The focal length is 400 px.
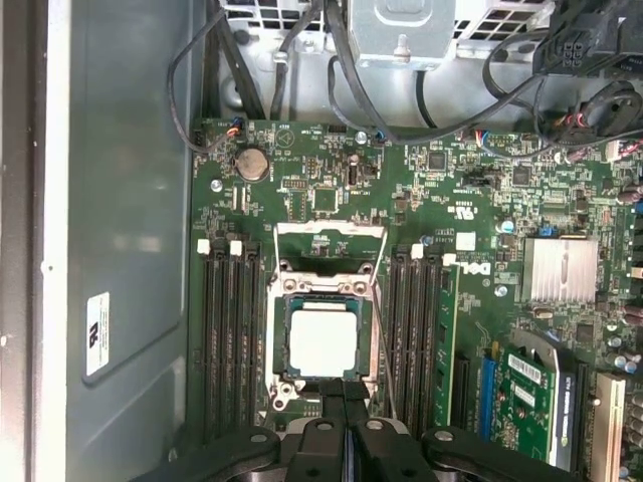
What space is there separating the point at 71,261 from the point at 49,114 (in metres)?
0.050

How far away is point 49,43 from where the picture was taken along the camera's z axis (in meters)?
0.116

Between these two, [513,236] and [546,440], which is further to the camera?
[513,236]

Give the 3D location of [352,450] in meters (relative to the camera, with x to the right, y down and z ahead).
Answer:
(0.009, 0.059, 0.114)

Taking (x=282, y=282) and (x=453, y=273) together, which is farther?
(x=282, y=282)

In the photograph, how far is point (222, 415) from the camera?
27.3 cm

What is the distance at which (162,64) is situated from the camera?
212 mm

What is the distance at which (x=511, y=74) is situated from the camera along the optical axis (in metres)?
0.283

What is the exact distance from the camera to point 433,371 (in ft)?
0.889

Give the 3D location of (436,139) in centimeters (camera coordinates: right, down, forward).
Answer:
(7.6, -7.0, 26.1)

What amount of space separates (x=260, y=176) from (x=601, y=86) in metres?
0.245

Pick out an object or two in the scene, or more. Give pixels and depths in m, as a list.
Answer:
- cpu [324, 339]: 0.263 m
- motherboard [472, 261]: 0.273 m

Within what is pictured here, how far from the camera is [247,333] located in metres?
0.269

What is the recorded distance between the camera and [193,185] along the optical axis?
0.874ft

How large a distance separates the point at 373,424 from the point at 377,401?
17.2cm

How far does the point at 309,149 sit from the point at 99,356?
6.86 inches

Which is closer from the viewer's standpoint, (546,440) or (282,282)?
(546,440)

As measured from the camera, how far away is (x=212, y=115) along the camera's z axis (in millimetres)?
279
